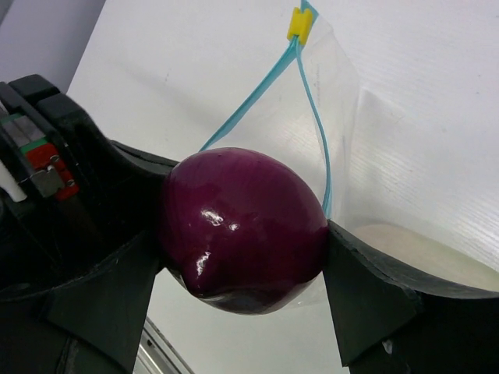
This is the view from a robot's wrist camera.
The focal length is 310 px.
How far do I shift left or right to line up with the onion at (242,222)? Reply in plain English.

Just about 0.2 centimeters to the right.

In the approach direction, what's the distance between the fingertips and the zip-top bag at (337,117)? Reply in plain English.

17.7 centimeters.

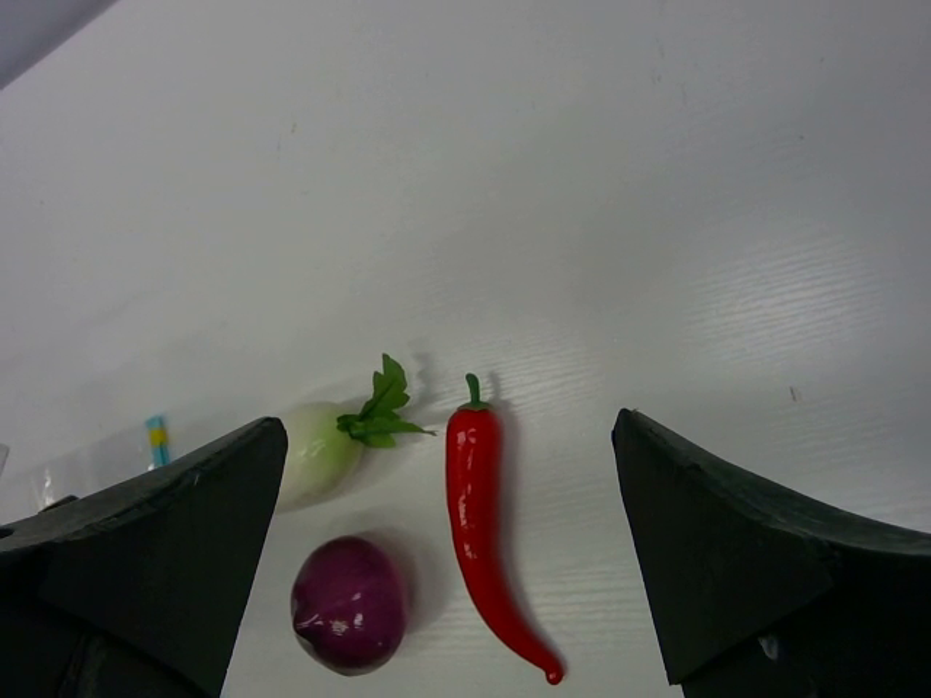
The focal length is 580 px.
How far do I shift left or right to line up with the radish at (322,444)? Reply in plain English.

Just about 8.0 centimeters to the left.

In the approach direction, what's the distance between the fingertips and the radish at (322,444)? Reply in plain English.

9.4 centimeters.

